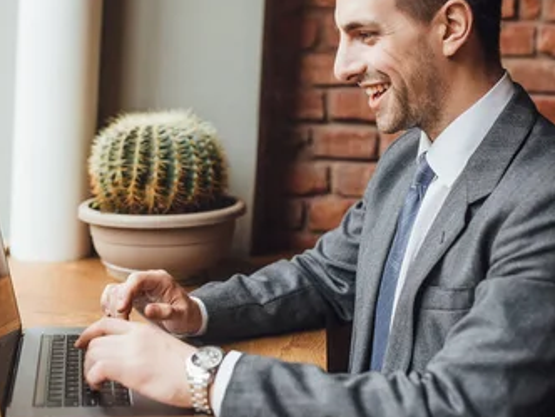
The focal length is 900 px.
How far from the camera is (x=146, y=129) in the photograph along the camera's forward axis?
1823 mm

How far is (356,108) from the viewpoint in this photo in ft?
7.37

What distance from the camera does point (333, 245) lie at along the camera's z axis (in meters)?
1.70

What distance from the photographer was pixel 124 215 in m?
1.82

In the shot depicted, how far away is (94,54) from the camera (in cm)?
209

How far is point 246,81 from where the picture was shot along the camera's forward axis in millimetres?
2174

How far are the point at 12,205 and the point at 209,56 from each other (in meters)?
0.59

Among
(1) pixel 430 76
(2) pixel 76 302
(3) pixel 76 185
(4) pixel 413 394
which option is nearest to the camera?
(4) pixel 413 394

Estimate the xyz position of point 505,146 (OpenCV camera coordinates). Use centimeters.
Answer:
(33, -9, 130)

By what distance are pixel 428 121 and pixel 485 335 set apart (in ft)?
1.45

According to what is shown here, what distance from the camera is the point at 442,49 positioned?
1362 millimetres

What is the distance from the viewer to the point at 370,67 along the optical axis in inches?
55.0

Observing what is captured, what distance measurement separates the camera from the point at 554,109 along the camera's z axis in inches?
88.7

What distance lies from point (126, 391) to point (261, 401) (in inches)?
9.7

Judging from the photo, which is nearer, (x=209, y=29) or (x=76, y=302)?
(x=76, y=302)

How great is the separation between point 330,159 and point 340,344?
47cm

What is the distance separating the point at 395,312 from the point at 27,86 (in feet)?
3.64

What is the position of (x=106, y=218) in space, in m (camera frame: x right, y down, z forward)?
(-0.35, 0.02, 1.81)

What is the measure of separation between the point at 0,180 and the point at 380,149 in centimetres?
97

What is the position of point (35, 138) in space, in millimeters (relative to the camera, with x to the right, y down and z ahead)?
(-553, -161, 2048)

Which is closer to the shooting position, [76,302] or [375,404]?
[375,404]

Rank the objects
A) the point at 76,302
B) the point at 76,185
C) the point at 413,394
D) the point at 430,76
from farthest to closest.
the point at 76,185
the point at 76,302
the point at 430,76
the point at 413,394
